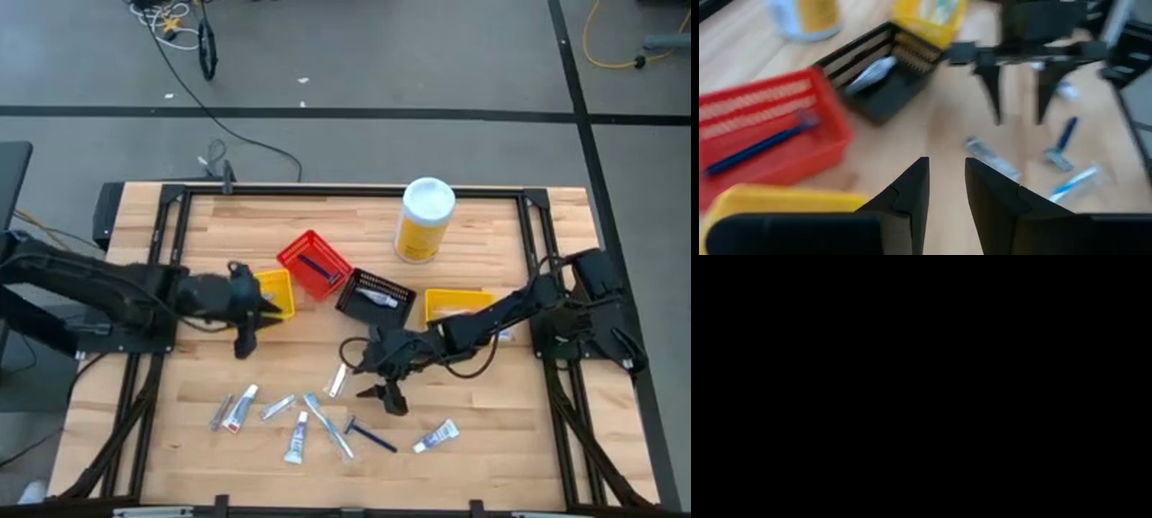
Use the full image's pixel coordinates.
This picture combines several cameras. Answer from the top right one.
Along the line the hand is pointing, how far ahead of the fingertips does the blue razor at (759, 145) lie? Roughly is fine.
5 inches.
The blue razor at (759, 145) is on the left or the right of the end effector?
Left.
